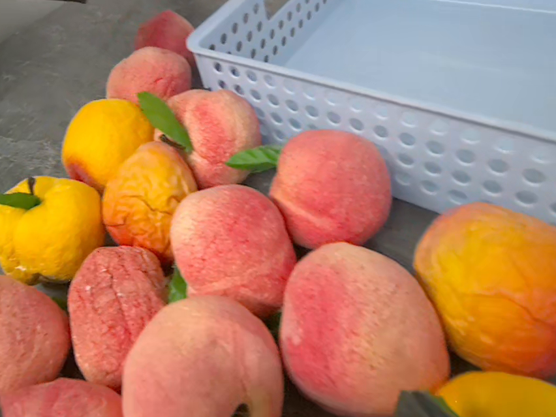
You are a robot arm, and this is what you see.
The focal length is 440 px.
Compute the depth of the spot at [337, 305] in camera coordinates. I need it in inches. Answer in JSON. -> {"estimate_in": 7.2}
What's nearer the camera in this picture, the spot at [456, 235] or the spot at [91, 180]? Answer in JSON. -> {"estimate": "spot at [456, 235]"}
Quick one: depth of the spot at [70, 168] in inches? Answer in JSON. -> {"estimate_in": 11.7}
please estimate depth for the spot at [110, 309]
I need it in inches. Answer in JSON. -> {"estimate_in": 8.5}
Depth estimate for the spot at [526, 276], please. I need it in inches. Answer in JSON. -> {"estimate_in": 7.5}
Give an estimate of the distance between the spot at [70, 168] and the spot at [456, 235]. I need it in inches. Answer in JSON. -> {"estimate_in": 9.7}
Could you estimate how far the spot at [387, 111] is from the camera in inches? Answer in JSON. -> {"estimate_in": 9.9}
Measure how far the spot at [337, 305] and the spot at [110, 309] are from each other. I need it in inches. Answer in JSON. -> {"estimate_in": 4.4}
